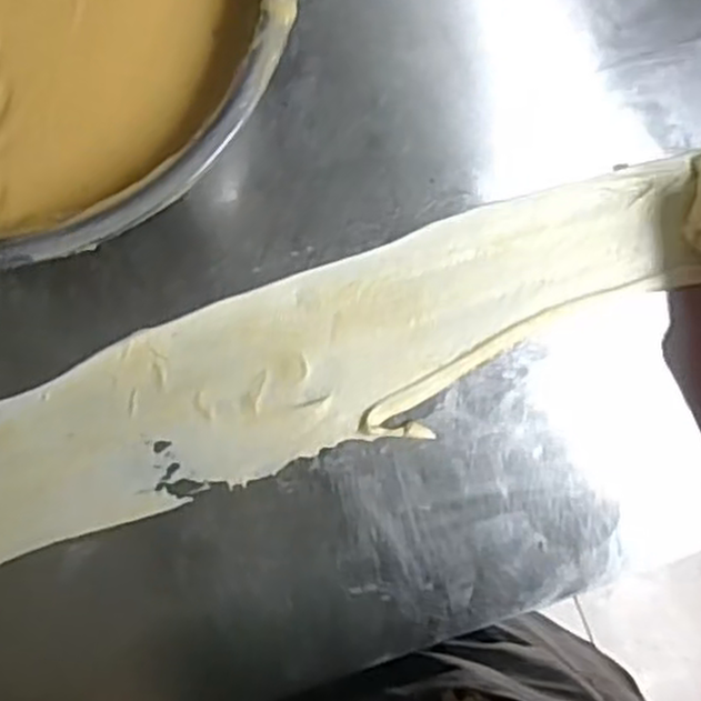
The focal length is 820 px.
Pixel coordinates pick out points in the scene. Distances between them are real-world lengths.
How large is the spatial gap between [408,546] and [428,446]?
0.192ft

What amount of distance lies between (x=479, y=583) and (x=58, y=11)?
0.411 meters

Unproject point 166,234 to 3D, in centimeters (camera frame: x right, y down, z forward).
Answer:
(-11.4, -7.1, 48.9)

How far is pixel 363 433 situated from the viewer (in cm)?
48.1

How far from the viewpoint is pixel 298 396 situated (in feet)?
1.580

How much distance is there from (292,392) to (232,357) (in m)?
0.042

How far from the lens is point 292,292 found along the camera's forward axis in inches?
19.02

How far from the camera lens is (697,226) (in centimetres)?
46.9

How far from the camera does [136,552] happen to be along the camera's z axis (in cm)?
50.2

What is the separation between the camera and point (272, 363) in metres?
0.482

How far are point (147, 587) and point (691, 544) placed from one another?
1.070m

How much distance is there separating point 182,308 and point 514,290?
0.197 metres

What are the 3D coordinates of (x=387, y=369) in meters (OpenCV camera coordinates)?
(0.020, 0.010, 0.480)

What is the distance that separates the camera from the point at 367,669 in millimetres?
489

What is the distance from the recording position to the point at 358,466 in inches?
19.00

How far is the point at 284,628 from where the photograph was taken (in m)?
0.489

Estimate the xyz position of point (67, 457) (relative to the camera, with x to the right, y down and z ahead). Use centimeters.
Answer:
(-17.2, 6.4, 48.4)

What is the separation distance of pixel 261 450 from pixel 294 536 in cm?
5.3
